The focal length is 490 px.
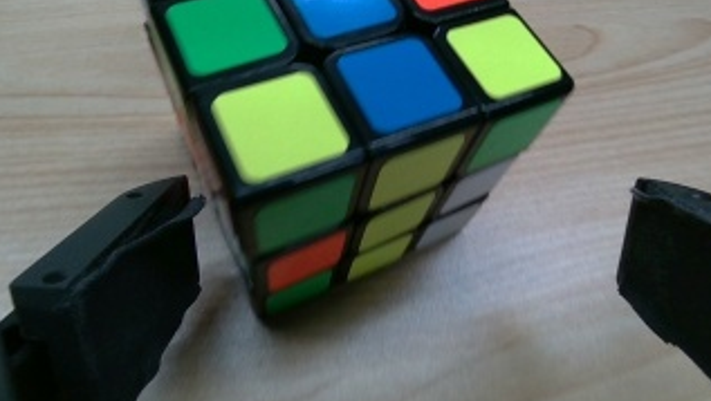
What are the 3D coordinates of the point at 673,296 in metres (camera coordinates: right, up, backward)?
(0.052, -0.016, -0.079)

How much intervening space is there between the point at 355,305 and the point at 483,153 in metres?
0.051

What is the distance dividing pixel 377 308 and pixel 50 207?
0.081 metres

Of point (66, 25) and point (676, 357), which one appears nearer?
point (676, 357)

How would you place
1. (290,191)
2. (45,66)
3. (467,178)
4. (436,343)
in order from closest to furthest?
(290,191) → (467,178) → (436,343) → (45,66)

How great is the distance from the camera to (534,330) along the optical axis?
0.380 feet

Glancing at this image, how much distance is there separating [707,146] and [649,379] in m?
0.080

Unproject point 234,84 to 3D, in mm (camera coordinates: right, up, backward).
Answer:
(-17, 16, -66)

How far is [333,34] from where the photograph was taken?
7.3cm

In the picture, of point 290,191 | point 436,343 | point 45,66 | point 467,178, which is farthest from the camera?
point 45,66

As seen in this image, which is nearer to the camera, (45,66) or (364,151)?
(364,151)

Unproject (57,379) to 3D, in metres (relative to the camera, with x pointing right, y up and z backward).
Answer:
(-0.038, -0.023, -0.062)

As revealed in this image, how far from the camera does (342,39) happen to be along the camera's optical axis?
0.072m

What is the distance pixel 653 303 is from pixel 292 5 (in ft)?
0.257

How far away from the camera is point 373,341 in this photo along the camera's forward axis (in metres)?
0.110

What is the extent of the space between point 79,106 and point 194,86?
83mm

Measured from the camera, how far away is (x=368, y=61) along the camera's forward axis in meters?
0.071

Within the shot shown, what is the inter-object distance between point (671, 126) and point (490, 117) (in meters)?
0.115

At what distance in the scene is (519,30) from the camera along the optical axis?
7.8 centimetres

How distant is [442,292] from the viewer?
0.117 meters

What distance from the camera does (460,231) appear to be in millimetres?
123

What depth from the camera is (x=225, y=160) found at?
2.43 inches

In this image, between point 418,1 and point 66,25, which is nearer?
point 418,1
